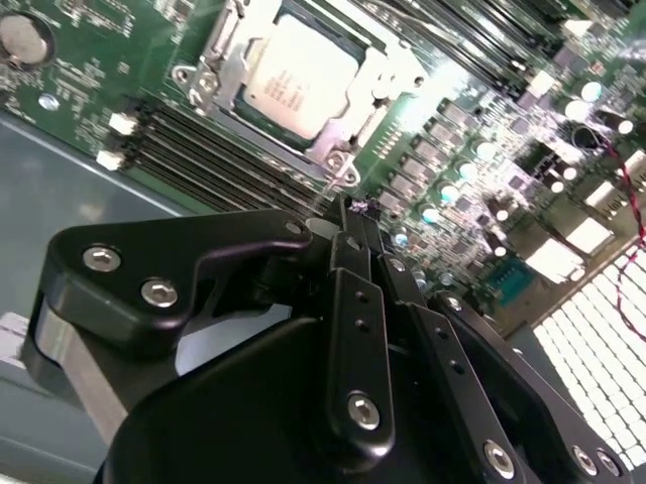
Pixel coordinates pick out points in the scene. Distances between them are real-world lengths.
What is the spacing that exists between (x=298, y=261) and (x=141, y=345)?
5.0 centimetres

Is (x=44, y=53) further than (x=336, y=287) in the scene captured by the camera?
Yes

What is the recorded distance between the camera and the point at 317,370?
73 mm

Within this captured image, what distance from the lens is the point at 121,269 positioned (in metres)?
0.07

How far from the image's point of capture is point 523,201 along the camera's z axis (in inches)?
8.23

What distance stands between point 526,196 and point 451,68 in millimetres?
79

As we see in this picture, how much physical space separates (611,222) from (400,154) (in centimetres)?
10.7

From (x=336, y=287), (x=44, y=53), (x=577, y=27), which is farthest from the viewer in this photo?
(x=44, y=53)

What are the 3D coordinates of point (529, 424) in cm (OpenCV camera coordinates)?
(4.7, 4.1, 8.9)

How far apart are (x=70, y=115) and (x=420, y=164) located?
176 mm

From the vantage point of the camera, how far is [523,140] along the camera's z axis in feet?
0.64

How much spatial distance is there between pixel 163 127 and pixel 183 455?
0.575ft

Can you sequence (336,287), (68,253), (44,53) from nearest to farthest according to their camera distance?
1. (68,253)
2. (336,287)
3. (44,53)

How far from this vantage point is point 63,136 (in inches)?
7.98

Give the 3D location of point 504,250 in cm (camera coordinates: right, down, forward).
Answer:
(9.7, 0.6, 21.1)

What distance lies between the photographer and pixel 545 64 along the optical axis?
162 millimetres

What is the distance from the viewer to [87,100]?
0.634 feet

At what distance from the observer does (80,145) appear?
20.5 cm

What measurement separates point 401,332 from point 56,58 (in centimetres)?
19.9

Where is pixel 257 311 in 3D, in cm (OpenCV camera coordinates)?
(-1.7, 1.9, 10.8)

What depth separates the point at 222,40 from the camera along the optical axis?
0.17 meters

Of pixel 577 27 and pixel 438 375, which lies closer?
pixel 438 375

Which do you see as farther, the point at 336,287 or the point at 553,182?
the point at 553,182
